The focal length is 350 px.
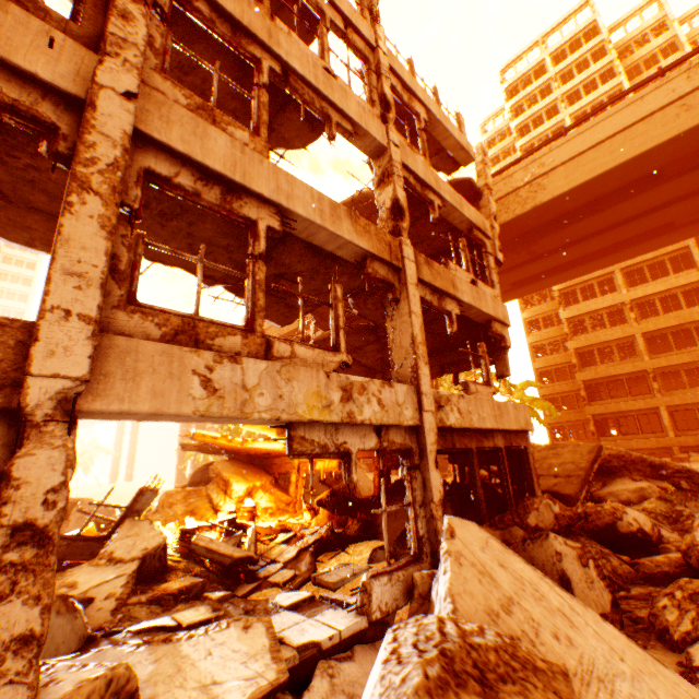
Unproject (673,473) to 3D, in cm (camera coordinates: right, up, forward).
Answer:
(763, -292, 823)

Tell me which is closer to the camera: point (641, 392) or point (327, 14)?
point (327, 14)

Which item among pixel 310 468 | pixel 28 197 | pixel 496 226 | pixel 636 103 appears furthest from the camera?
pixel 636 103

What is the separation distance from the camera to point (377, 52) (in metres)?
8.62

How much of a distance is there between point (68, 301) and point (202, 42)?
18.2 ft

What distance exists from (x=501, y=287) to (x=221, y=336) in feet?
97.0

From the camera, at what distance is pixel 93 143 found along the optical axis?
3.31m

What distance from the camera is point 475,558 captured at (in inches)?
155

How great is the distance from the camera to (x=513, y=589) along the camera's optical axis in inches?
143

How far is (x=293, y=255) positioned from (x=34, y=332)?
4.28 meters

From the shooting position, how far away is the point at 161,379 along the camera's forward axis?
3.26 m

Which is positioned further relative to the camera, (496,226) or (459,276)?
(496,226)

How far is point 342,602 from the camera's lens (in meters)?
4.77

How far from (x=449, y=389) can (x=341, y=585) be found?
25618 mm

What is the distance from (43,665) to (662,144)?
79.3ft

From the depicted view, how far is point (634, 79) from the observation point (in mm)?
36969

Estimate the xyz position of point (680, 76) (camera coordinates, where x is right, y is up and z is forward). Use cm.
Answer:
(1460, 1201, 1540)

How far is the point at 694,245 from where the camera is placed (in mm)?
27328

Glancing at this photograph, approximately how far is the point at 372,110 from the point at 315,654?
9673 millimetres

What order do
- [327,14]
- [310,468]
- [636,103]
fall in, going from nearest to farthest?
[310,468], [327,14], [636,103]

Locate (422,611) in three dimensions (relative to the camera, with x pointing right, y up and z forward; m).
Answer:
(0.90, -3.25, 4.34)

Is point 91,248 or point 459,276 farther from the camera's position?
point 459,276

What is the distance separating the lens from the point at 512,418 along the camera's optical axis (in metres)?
8.66
